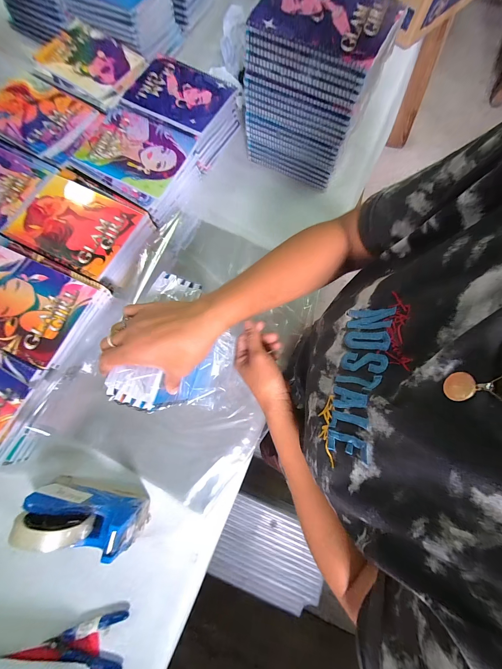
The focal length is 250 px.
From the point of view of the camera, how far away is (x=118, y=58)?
1.822 ft

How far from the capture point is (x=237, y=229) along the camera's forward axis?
21.43 inches

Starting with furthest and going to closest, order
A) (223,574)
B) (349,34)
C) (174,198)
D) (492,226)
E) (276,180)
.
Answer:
(223,574), (276,180), (174,198), (349,34), (492,226)

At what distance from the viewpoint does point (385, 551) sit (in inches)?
6.78

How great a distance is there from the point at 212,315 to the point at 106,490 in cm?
38.2

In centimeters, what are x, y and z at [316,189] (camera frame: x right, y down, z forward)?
(14.6, -32.2, 55.8)

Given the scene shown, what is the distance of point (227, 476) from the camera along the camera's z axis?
1.403ft

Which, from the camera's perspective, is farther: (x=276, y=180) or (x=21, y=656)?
(x=276, y=180)

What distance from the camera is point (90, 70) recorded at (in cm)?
54.1

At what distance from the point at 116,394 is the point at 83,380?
0.802 ft

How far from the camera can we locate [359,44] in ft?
1.139

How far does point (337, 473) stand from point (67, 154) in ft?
2.325

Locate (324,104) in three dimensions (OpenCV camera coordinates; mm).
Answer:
(120, -372, 406)

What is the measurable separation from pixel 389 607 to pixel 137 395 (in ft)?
0.909

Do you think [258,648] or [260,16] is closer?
[260,16]

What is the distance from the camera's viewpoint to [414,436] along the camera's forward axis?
0.153 m

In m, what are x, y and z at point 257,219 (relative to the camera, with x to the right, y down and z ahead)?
(0.014, -0.256, 0.557)

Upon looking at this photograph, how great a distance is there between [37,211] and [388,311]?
593 mm

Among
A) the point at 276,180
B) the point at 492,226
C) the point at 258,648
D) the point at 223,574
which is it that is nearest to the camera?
the point at 492,226

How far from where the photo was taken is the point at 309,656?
34.62 inches

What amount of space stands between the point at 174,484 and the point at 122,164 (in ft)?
1.965

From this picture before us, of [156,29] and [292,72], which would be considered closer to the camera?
[292,72]

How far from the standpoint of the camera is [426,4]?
580mm
